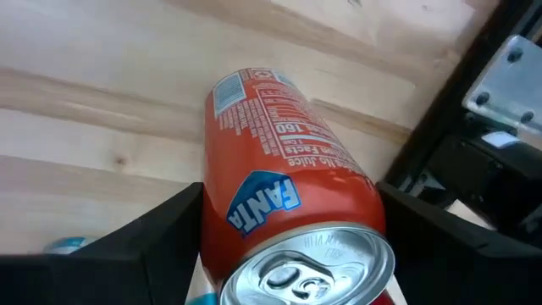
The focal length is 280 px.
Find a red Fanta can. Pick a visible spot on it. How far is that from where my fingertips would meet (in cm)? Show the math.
Where the fingertips would meet: pixel (296, 196), depth: about 10.9 cm
Red Fanta can: pixel (296, 250), depth: about 7.3 cm
Ahead = object depth - fingertip depth = 7.3 - 10.9 = -3.6 cm
Right of the fingertips: about -0.3 cm
Down from the fingertips: about 0.8 cm
Distance = sqrt(ahead^2 + right^2 + down^2) = sqrt((-3.6)^2 + (-0.3)^2 + 0.8^2) = 3.7 cm
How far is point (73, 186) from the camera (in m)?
0.181
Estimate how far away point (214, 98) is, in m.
0.144
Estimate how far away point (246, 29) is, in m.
0.152
